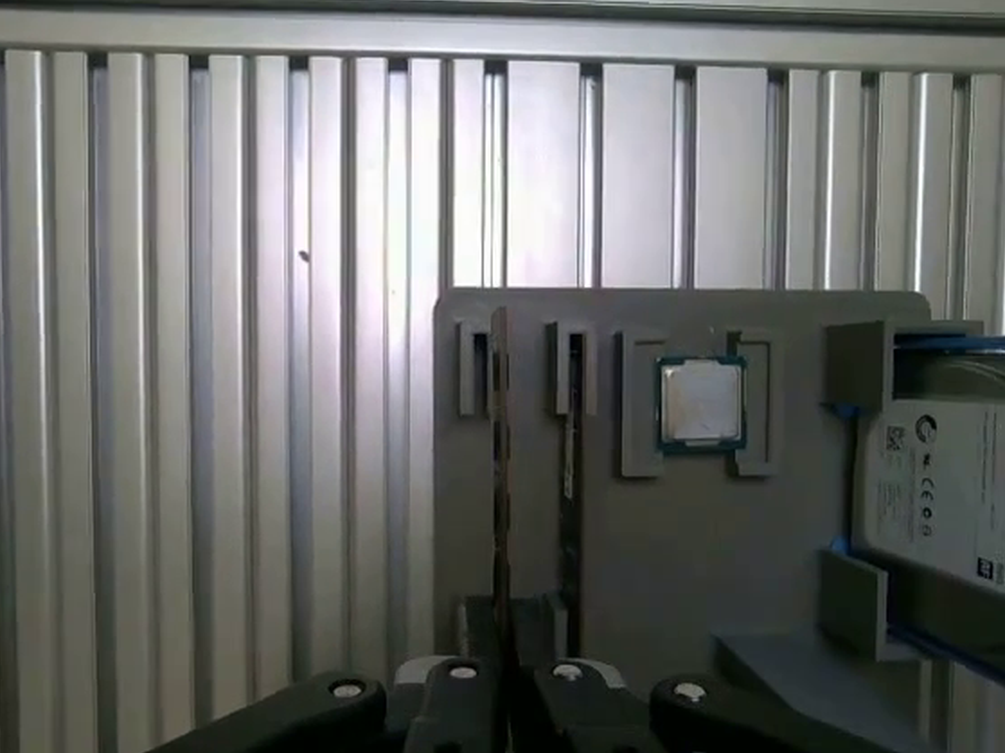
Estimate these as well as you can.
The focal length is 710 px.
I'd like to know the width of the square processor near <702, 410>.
Roughly 3.4 centimetres.
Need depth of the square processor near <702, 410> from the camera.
The camera is 27.5 centimetres from the square processor near <702, 410>.
